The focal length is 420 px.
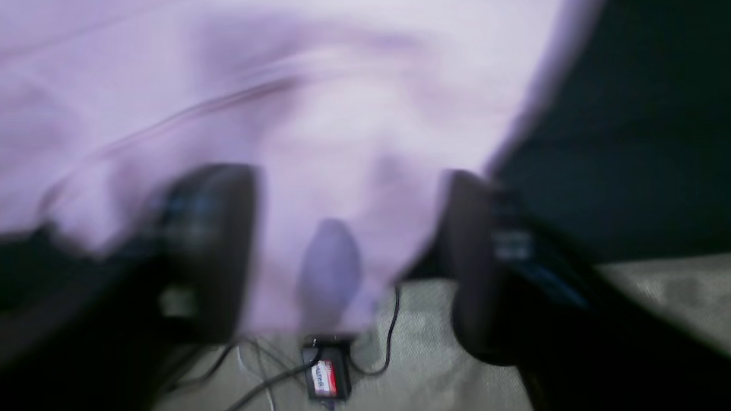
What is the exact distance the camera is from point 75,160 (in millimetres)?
211

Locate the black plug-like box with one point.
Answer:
(327, 375)

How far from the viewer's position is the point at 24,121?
213mm

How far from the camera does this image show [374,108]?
0.185 m

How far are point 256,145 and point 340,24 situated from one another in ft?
0.211

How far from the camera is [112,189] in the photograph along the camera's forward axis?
210 millimetres

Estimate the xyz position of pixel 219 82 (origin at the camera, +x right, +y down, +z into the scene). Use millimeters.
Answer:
(-68, -57, 194)

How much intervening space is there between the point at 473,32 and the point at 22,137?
0.232 metres

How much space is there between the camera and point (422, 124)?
18.3 centimetres

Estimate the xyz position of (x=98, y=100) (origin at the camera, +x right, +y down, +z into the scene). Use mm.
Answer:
(-134, -52, 205)

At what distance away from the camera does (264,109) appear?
19.2 centimetres

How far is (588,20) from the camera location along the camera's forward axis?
0.554 ft

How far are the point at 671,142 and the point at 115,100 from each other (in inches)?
9.73

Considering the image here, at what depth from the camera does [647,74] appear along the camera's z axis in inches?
6.62

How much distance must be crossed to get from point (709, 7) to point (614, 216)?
0.083 m
